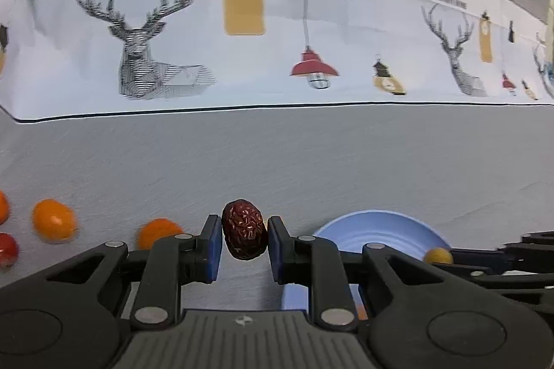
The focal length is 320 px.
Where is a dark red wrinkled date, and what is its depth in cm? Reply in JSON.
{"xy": [245, 233], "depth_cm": 14.5}
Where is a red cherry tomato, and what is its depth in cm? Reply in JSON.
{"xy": [1, 248], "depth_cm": 19.5}
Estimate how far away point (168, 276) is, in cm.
7.7
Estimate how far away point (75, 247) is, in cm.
23.5
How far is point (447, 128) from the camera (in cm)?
44.7
